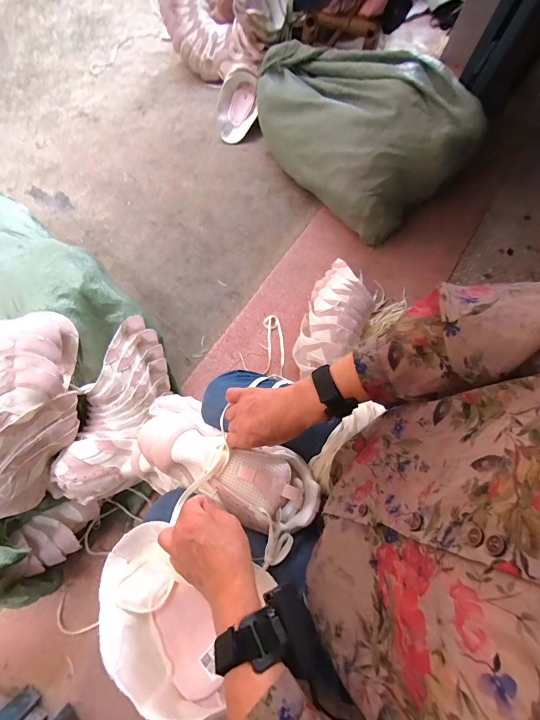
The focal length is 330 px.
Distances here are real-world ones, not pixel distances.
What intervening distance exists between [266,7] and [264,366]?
1368mm

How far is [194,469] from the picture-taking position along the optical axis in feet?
1.402

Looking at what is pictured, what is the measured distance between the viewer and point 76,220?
3.941 ft

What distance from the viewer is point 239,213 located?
3.949 feet

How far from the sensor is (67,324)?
691 mm

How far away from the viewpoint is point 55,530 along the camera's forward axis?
697 mm

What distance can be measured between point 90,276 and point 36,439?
39.3cm

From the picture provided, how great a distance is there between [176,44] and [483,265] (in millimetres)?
1679

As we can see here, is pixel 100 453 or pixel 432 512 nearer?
pixel 432 512

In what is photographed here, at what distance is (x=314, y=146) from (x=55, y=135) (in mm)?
1110

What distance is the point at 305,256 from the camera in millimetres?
1133

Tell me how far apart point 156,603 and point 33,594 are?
49.6 centimetres

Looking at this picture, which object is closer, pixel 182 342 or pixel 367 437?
pixel 367 437

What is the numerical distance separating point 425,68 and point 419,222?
430 millimetres

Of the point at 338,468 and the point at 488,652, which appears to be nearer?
the point at 488,652

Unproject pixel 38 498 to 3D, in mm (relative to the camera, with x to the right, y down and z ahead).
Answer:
(-452, 271, 641)

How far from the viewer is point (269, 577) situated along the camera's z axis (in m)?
0.374

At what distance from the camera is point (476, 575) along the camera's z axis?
195 mm

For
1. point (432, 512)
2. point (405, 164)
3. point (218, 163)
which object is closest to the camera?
point (432, 512)

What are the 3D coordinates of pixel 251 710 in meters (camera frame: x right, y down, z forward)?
(-0.013, 0.246, 0.230)

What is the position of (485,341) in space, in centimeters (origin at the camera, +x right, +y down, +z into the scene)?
(17.3, -1.5, 26.4)

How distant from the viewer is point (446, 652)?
0.601 ft

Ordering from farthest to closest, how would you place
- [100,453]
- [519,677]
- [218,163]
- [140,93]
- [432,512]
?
[140,93]
[218,163]
[100,453]
[432,512]
[519,677]
